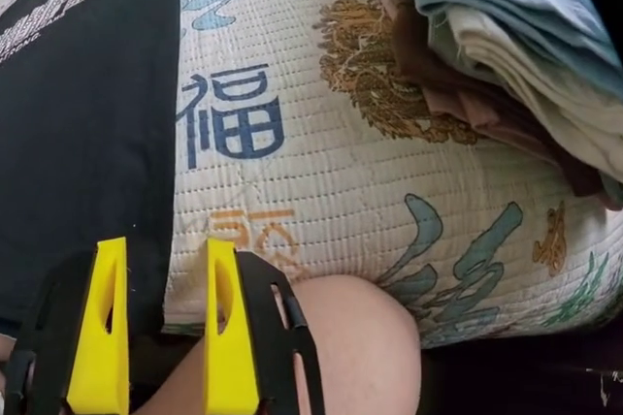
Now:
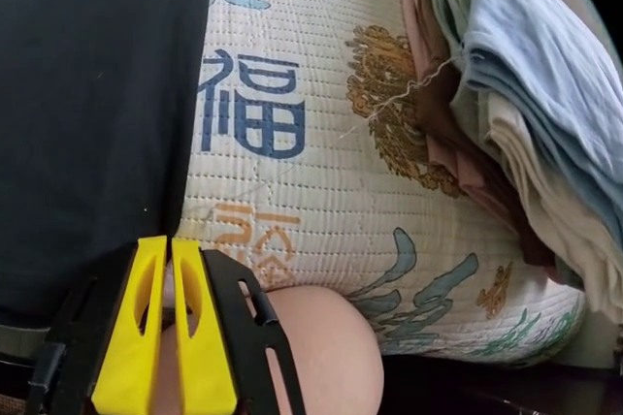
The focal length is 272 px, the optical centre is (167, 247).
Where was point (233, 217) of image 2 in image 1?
[228, 223]
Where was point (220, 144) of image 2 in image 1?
[205, 159]
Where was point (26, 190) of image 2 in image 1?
[52, 232]
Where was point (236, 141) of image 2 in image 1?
[218, 152]
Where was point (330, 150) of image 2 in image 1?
[311, 135]
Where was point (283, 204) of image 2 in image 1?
[274, 199]
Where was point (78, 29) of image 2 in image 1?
[76, 92]
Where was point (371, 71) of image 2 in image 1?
[344, 44]
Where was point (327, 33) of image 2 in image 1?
[293, 24]
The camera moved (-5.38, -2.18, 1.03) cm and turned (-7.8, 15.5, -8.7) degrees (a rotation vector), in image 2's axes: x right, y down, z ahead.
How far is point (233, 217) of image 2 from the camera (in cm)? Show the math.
In image 1: (228, 223)
Lens distortion: small
Without the rotation = (228, 223) rotated by (7.8, -15.5, 8.7) degrees = (160, 190)
Disparity in x = 160 - 233 = -73 px
Pixels from centre = 160 - 167 = -7 px
Depth = (focal length · move right - pixels from centre · move ahead) / disparity = (272 · (-5.38) - (-7) · 1.03) / (-73) = (-1463.36 - (-7.21)) / (-73) = -1456.15 / (-73) = 19.9 cm
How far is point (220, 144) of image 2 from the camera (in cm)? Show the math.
In image 1: (205, 159)
Lens distortion: small
Without the rotation = (205, 159) rotated by (7.8, -15.5, 8.7) degrees = (148, 118)
Disparity in x = 148 - 220 = -72 px
Pixels from centre = 148 - 167 = -19 px
Depth = (focal length · move right - pixels from centre · move ahead) / disparity = (272 · (-5.38) - (-19) · 1.03) / (-72) = (-1463.36 - (-19.57)) / (-72) = -1443.79 / (-72) = 20.1 cm
